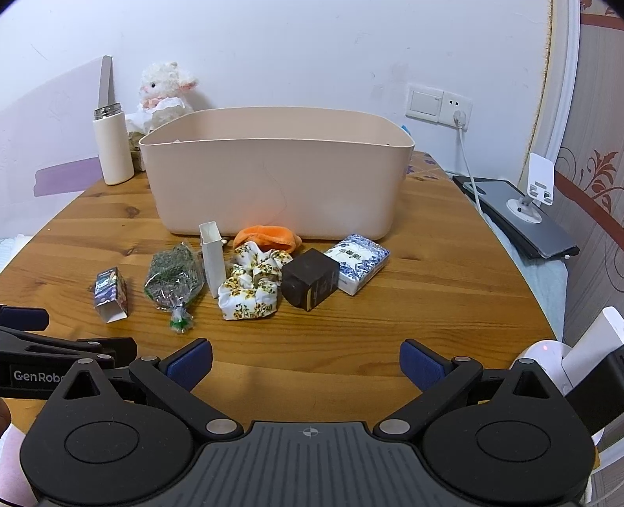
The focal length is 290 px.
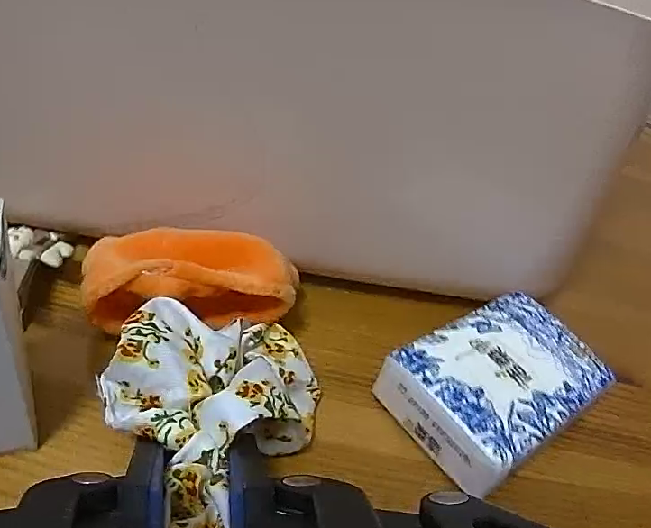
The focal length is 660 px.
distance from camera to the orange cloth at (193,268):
18 cm
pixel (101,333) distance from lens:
20 cm
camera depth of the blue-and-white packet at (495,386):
18 cm
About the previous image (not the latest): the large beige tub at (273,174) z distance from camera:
27 cm
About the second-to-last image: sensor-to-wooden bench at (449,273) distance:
30 cm
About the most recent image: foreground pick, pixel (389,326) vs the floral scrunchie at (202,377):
the floral scrunchie at (202,377)
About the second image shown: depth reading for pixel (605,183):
20 cm
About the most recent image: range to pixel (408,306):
23 cm
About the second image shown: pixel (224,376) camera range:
14 cm
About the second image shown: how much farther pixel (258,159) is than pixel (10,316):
6 cm
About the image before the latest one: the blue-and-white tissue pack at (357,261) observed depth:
27 cm
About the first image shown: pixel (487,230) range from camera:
39 cm
